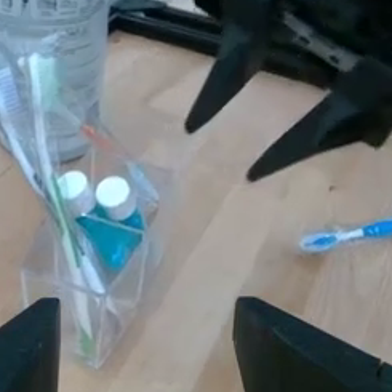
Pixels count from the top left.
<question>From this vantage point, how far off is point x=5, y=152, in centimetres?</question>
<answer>approximately 48.1 cm</answer>
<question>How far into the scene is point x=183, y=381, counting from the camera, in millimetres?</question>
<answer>approximately 334 mm</answer>
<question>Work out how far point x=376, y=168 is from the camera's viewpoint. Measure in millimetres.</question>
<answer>approximately 553 mm</answer>
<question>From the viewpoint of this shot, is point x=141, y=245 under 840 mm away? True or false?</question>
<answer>true</answer>
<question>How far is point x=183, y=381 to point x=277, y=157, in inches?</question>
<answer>approximately 6.3 in</answer>
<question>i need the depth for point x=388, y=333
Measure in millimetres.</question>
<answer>approximately 395 mm</answer>
